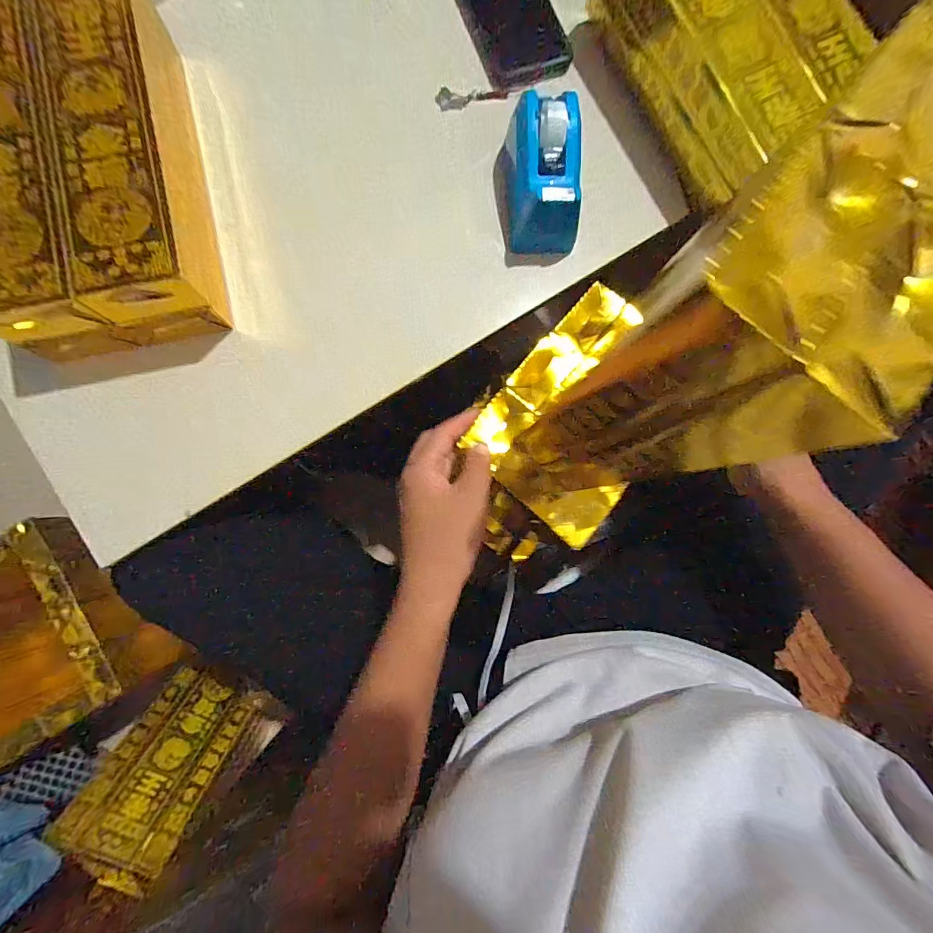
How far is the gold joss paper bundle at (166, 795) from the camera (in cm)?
56.8
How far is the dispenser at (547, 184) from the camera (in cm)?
35.3
